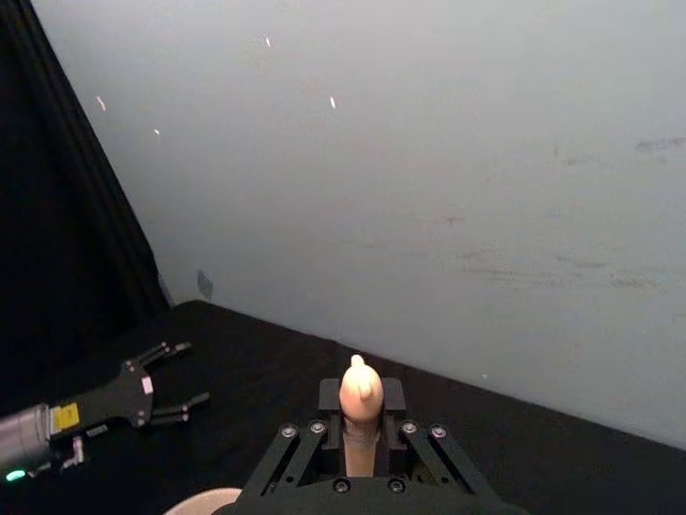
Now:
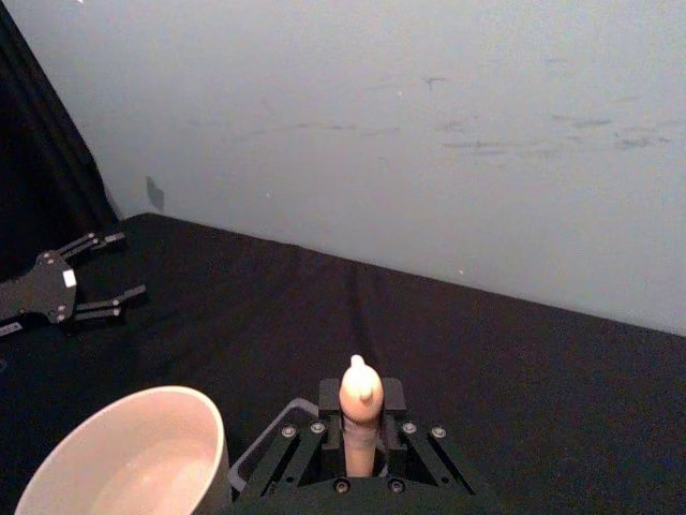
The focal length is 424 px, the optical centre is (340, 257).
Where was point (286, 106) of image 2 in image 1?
[327, 227]
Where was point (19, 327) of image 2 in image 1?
[106, 429]
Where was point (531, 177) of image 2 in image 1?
[542, 302]
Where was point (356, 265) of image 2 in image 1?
[389, 364]
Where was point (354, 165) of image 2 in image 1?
[386, 278]
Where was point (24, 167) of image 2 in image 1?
[93, 260]
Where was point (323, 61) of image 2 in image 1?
[360, 196]
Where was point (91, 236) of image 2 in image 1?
[163, 345]
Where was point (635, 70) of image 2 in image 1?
[619, 228]
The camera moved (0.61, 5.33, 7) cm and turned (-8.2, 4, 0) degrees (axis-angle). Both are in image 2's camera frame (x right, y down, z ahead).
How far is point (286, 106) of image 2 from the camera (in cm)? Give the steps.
In image 1: (327, 227)
Lens distortion: small
Without the rotation = (327, 227) rotated by (8.2, -4, 0) degrees = (297, 165)
Disparity in y = 165 - 106 = 59 px
Pixels from centre = 165 - 257 = -92 px
Depth = (focal length * move down - pixels from centre * move ahead) / disparity = (424 * 5.33 - (-92) * 7) / 59 = (2259.92 - (-644)) / 59 = 2903.92 / 59 = 49.2 cm
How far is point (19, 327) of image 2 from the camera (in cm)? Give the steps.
In image 1: (106, 429)
Lens distortion: small
Without the rotation = (106, 429) rotated by (8.2, -4, 0) degrees = (78, 367)
Disparity in x = 78 - 19 = 59 px
Pixels from centre = 78 - 340 = -262 px
Depth = (focal length * move right - pixels from centre * move ahead) / disparity = (424 * 0.61 - (-262) * 7) / 59 = (258.64 - (-1834)) / 59 = 2092.64 / 59 = 35.5 cm
